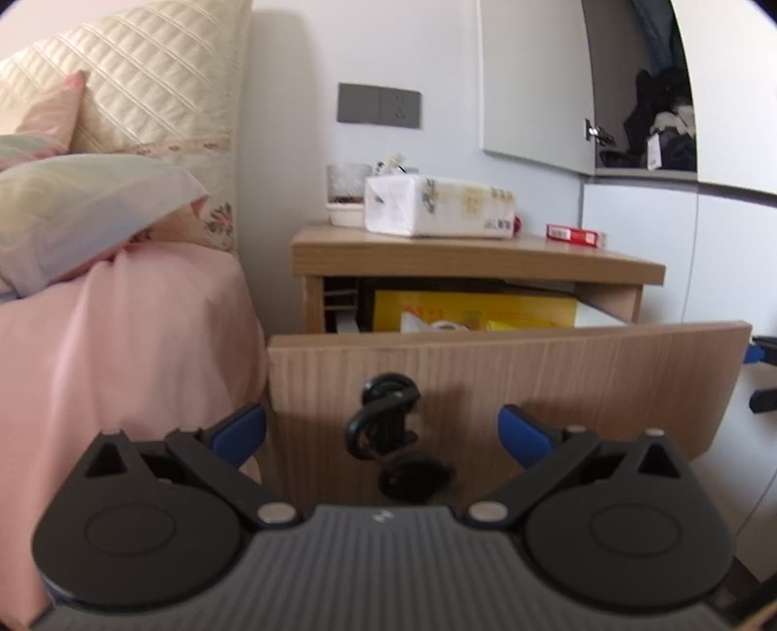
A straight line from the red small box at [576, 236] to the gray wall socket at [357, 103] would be 0.486 m long.
